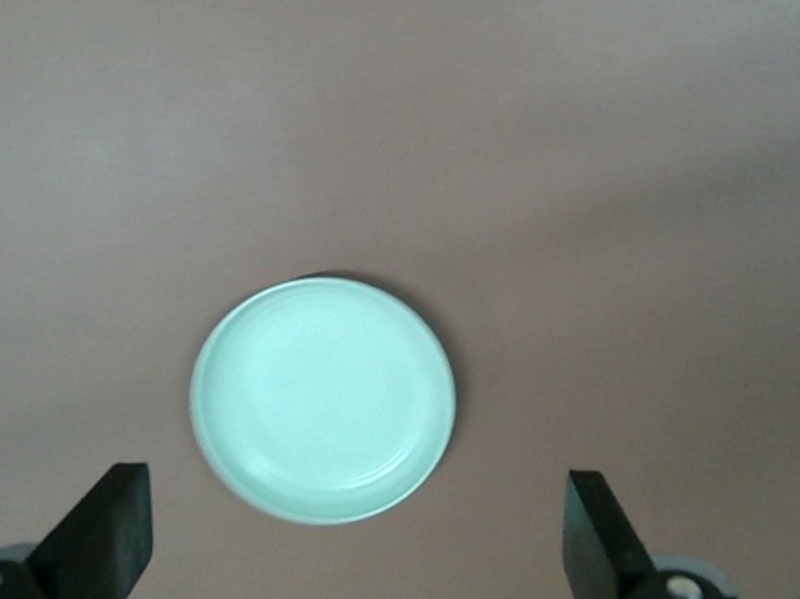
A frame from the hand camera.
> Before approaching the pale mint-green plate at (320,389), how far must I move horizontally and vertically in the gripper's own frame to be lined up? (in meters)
0.06 left; 0.09 down
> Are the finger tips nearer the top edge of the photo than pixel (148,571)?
yes
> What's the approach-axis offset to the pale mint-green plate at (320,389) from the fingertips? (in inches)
15
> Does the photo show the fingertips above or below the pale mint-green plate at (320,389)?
below
